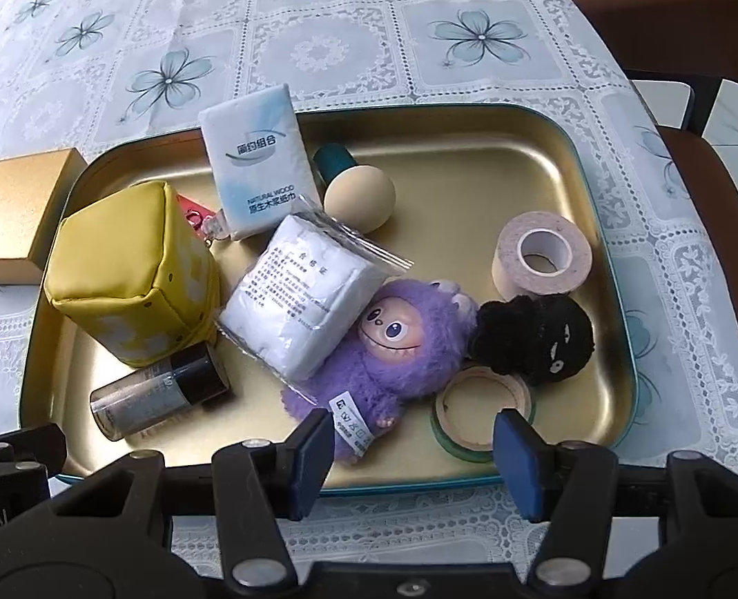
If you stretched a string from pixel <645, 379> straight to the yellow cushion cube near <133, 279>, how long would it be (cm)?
approx 25.4cm
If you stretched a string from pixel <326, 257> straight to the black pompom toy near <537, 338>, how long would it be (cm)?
approx 9.8cm
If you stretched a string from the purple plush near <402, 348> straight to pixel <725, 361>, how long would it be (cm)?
approx 18.4cm
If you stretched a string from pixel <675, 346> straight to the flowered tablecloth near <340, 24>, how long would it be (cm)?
approx 35.0cm
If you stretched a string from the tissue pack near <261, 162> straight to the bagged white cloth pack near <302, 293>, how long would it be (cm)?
approx 9.2cm
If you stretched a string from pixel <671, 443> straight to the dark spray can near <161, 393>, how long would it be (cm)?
approx 25.7cm
